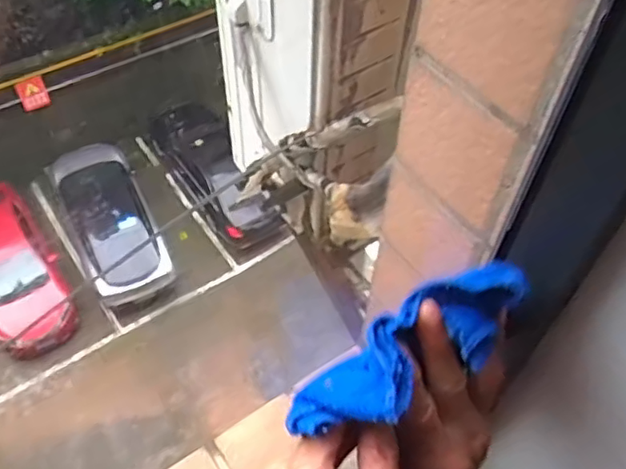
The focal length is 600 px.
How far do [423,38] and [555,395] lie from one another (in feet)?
0.885

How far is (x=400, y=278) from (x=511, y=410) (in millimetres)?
162

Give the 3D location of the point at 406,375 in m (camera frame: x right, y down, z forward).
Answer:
(0.046, 0.069, 0.293)

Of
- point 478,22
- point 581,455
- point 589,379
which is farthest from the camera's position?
point 581,455

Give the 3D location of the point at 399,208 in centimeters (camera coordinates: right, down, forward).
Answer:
(7.5, -2.2, 51.7)

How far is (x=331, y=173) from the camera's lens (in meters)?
0.812

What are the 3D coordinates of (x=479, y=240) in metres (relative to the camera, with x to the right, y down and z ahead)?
(0.124, 0.004, 0.447)

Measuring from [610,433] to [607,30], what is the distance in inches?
11.60

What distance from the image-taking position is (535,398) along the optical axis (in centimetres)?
45.3

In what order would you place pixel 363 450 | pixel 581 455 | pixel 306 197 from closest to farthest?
pixel 363 450 → pixel 581 455 → pixel 306 197

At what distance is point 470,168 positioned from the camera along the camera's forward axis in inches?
16.28

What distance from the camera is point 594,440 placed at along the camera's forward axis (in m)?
0.428

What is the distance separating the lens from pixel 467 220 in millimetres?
446

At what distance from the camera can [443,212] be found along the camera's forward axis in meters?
0.464

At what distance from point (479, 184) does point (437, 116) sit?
0.182 feet

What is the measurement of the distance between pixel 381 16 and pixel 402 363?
463 millimetres

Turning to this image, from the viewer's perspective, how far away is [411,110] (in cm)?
43.7

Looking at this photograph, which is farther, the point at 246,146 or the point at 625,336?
the point at 246,146

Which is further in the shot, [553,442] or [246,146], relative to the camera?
[246,146]

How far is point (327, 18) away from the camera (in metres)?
0.612

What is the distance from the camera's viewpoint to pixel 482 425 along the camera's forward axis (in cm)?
35.0

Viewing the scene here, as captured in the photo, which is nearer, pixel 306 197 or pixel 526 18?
pixel 526 18

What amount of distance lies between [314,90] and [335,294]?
16.43 inches
